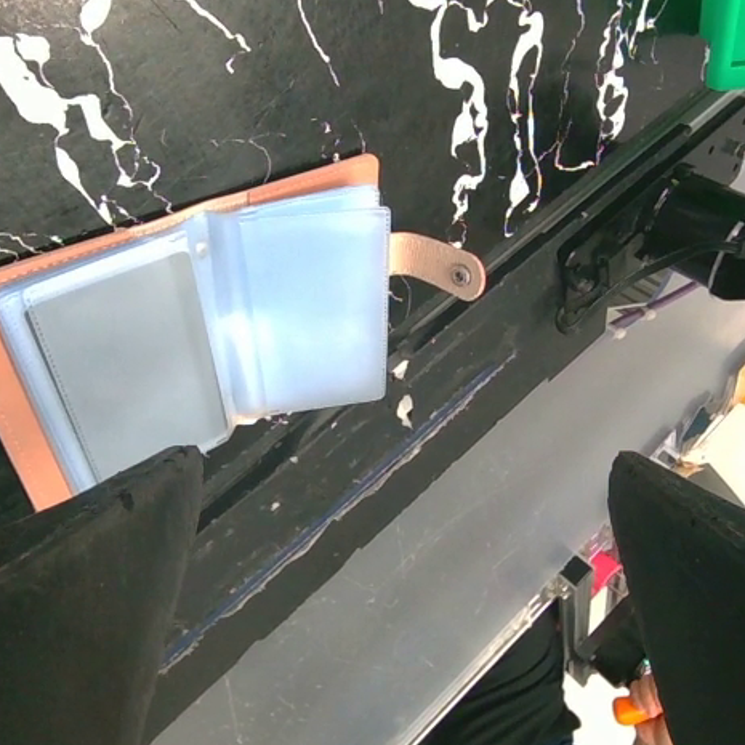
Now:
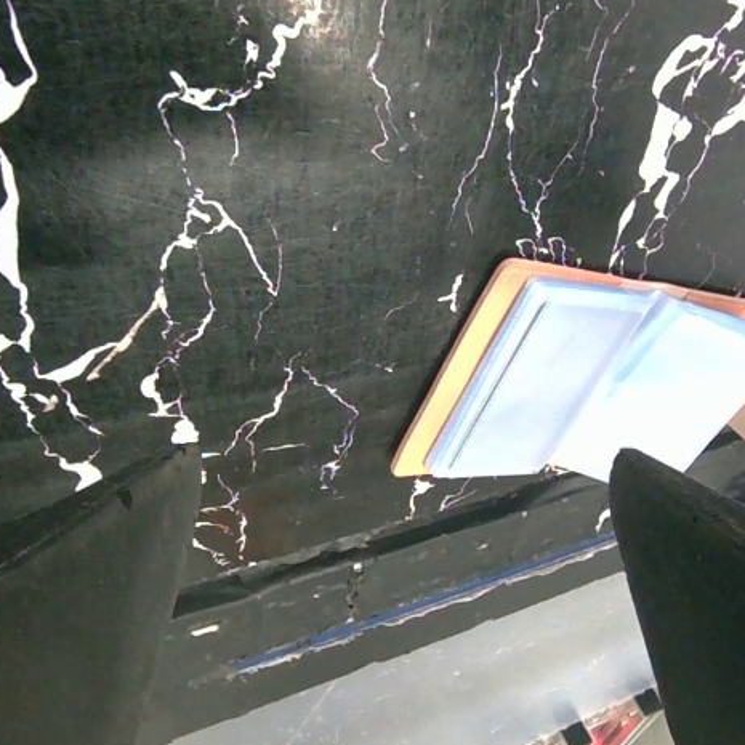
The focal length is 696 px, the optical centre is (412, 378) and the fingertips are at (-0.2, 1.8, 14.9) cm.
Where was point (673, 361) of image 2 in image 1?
[282, 268]
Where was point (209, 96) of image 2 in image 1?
out of view
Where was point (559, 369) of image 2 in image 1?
[131, 350]
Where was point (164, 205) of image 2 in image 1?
out of view
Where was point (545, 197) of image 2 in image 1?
out of view
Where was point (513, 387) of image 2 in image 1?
[85, 394]
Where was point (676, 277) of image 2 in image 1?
[223, 187]
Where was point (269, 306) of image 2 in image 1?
out of view
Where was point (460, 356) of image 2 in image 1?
out of view
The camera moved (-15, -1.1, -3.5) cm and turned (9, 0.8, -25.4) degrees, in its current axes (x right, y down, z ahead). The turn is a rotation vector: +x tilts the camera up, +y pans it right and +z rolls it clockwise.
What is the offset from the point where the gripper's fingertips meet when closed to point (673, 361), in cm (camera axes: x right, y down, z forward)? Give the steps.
In image 1: (282, 268)
Lens distortion: small
With the camera's turn undone = (282, 268) rotated by (-9, -0.8, 25.4) degrees = (310, 328)
Shift in x = 310 − 673 = -363 px
Pixels from centre = 310 − 412 = -102 px
Depth = (focal length × move right − pixels from centre × move ahead) / shift = (696 × (-15) − (-102) × (-3.5)) / (-363) = (-10440 − 357) / (-363) = -10797 / (-363) = 29.7 cm
Right of the camera = (x − centre x) × depth / focal length = (673 − 412) × 29.7 / 696 = 11.1 cm
Down from the camera = (y − centre y) × depth / focal length = (361 − 378) × 29.7 / 696 = -0.7 cm
Offset = (right, down, depth) − fingertips = (11.1, -0.7, 29.7) − (-0.2, 1.8, 14.9) = (11.3, -2.5, 14.8) cm
Is that point where the fingertips would close? no
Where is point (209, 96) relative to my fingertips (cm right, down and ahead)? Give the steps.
In image 1: out of view, so can't triangulate
Depth by eye ≈ 15.9 cm
Right of the camera = (x − centre x) × depth / focal length = (209 − 412) × 15.9 / 696 = -4.6 cm
Down from the camera = (y − centre y) × depth / focal length = (96 − 378) × 15.9 / 696 = -6.4 cm
Offset = (right, down, depth) − fingertips = (-4.6, -6.4, 15.9) − (-0.2, 1.8, 14.9) = (-4.4, -8.2, 1.0) cm
Is that point where the fingertips would close? no
